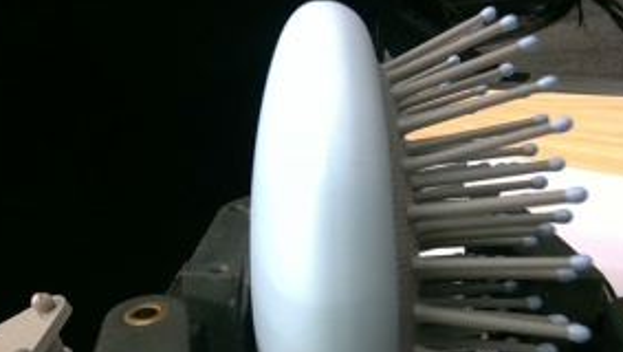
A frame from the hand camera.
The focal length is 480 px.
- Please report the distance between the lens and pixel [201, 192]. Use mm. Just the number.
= 1159
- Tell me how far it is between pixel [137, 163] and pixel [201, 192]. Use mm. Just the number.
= 177
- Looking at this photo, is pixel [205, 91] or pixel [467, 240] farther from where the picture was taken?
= pixel [205, 91]
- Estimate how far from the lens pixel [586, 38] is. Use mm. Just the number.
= 1384
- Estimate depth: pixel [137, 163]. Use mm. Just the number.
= 1033
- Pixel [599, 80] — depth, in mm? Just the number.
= 1261
